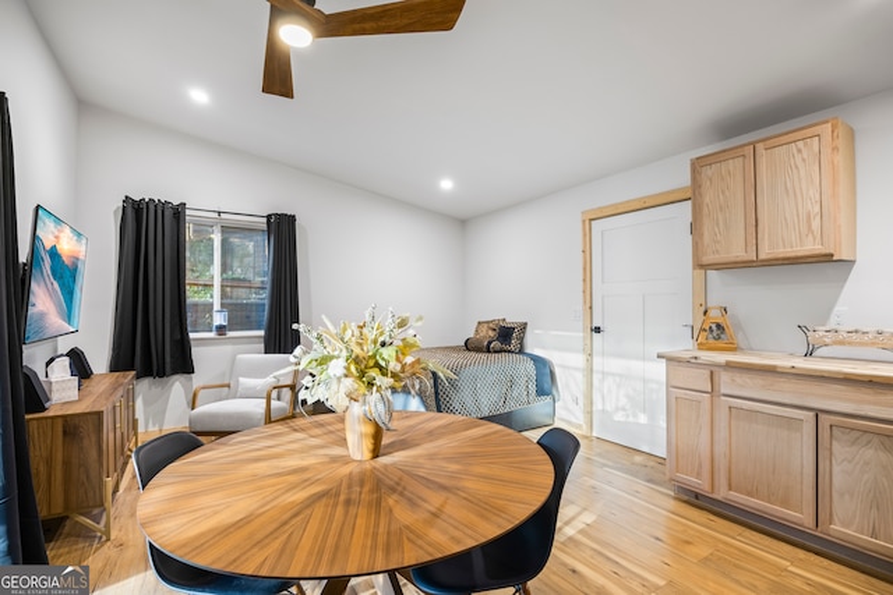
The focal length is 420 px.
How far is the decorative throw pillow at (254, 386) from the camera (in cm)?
367.8
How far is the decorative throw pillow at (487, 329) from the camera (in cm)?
492.6
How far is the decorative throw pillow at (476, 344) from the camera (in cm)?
469.5
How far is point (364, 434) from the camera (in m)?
1.359
